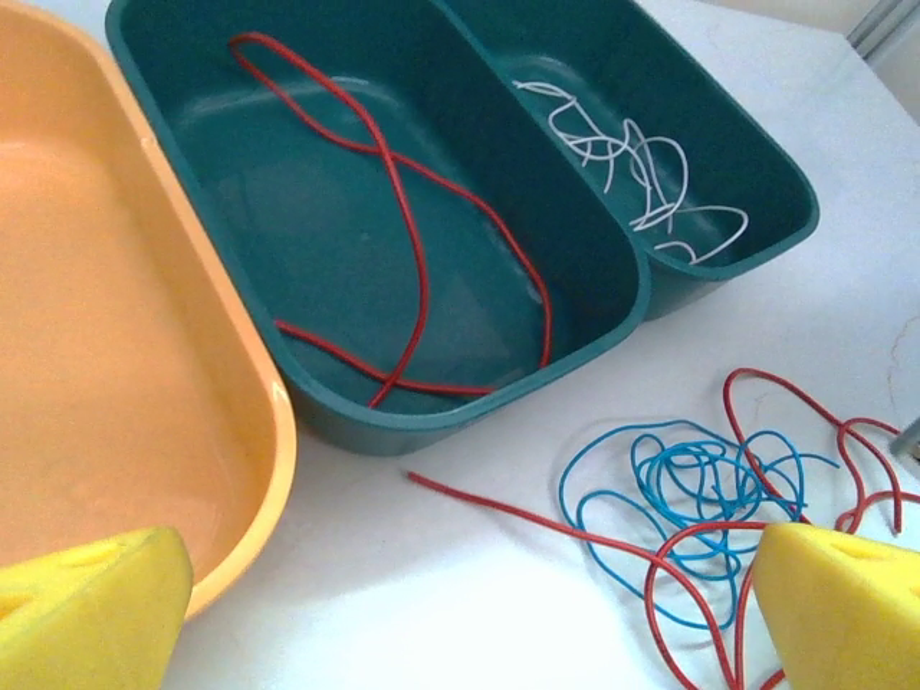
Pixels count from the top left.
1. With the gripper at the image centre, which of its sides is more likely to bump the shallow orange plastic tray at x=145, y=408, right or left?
left
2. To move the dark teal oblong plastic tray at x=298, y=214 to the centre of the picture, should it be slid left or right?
right
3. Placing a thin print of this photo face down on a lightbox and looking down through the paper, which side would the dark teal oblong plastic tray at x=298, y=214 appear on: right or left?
right
